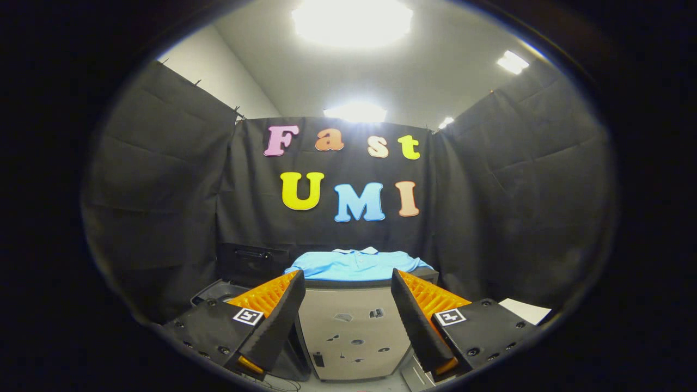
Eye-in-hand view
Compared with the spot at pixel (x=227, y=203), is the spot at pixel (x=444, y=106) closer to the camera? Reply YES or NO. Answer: NO
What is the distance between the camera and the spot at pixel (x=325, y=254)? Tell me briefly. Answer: Its depth is about 0.55 m.
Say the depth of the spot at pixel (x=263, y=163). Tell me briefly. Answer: It's 1.21 m away.
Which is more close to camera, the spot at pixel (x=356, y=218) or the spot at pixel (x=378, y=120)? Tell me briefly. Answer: The spot at pixel (x=356, y=218) is closest.
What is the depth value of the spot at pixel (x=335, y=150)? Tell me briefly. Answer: Roughly 1.32 m from the viewpoint.
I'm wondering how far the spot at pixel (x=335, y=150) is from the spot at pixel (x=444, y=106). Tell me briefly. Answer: The distance is about 2.36 m.
